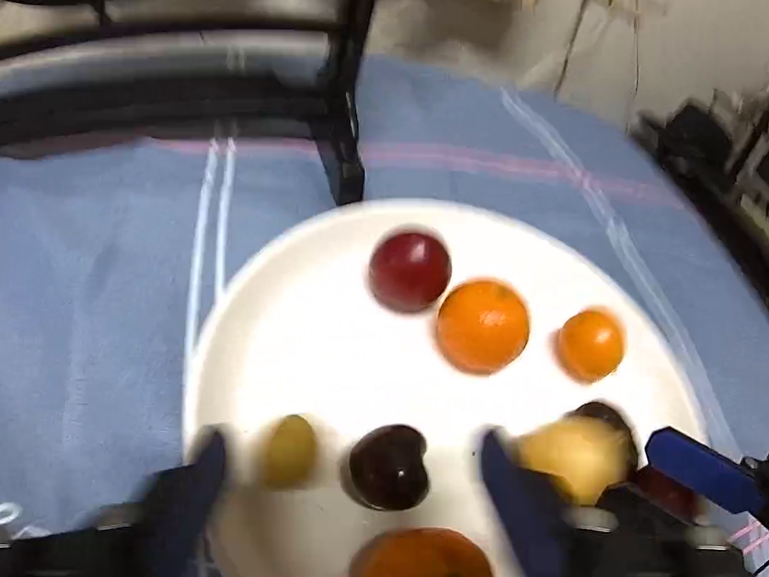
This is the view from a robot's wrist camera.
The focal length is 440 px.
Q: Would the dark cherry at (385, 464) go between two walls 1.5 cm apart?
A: No
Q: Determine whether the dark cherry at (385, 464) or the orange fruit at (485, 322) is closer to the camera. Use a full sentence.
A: Comparing how far the dark cherry at (385, 464) and the orange fruit at (485, 322) are from the camera, the nearer is the dark cherry.
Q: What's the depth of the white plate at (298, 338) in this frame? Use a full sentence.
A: The white plate at (298, 338) lies at roughly 19.9 cm from the camera.
